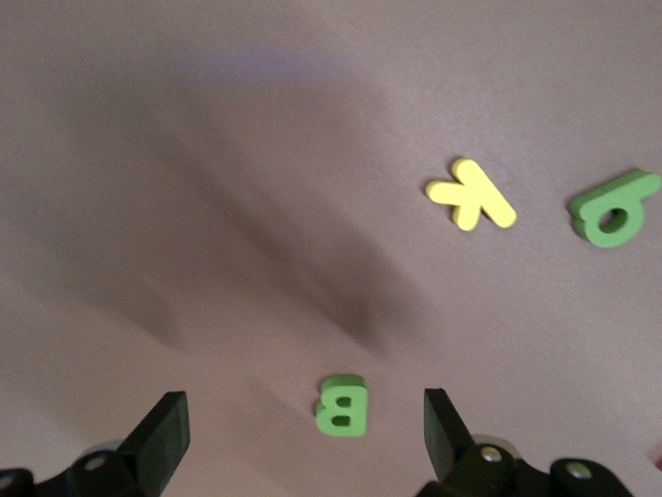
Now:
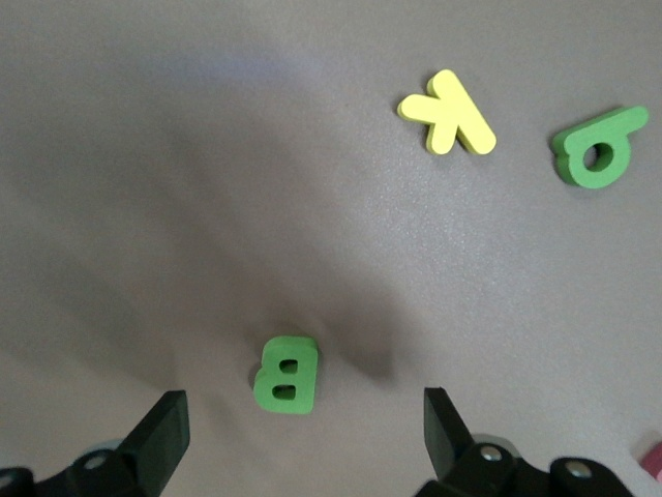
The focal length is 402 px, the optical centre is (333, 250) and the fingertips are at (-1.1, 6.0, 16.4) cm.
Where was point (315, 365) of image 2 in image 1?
[365, 400]
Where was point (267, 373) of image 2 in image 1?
[326, 407]
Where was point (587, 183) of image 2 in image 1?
[602, 243]
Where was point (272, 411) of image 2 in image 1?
[331, 435]
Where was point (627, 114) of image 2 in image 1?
[640, 182]
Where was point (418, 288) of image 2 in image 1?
[451, 334]
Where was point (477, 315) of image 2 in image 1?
[504, 351]
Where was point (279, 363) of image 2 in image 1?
[336, 400]
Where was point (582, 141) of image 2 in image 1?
[597, 208]
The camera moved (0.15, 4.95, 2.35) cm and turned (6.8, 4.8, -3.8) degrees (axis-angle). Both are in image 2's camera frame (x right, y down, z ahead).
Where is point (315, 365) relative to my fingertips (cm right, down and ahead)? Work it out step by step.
In image 1: (365, 400)
Lens distortion: small
Without the rotation = (365, 400) rotated by (-6.8, -4.8, 3.8) degrees = (320, 458)
Parallax in y = 458 − 365 = 93 px
Pixels from centre = 458 − 250 = 208 px
Depth = (focal length × move down − pixels from centre × move ahead) / parallax = (402 × 4.95 − 208 × 2.35) / 93 = (1989.9 − 488.8) / 93 = 1501.1 / 93 = 16.1 cm
Right of the camera = (x − centre x) × depth / focal length = (315 − 333) × 16.1 / 402 = -0.7 cm
Down from the camera = (y − centre y) × depth / focal length = (365 − 250) × 16.1 / 402 = 4.6 cm
Offset = (right, down, depth) − fingertips = (-0.7, 4.6, 16.1) − (-1.1, 6.0, 16.4) = (0.4, -1.4, -0.3) cm
Between the fingers? maybe
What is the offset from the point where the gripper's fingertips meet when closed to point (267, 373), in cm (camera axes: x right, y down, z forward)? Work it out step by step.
In image 1: (326, 407)
Lens distortion: small
Without the rotation = (326, 407) rotated by (-6.8, -4.8, 3.8) degrees = (278, 464)
Parallax in y = 464 − 373 = 91 px
Pixels from centre = 464 − 250 = 214 px
Depth = (focal length × move down − pixels from centre × move ahead) / parallax = (402 × 4.95 − 214 × 2.35) / 91 = (1989.9 − 502.9) / 91 = 1487 / 91 = 16.3 cm
Right of the camera = (x − centre x) × depth / focal length = (267 − 333) × 16.3 / 402 = -2.7 cm
Down from the camera = (y − centre y) × depth / focal length = (373 − 250) × 16.3 / 402 = 5.0 cm
Offset = (right, down, depth) − fingertips = (-2.7, 5.0, 16.3) − (-1.1, 6.0, 16.4) = (-1.6, -1.0, -0.1) cm
Between the fingers? yes
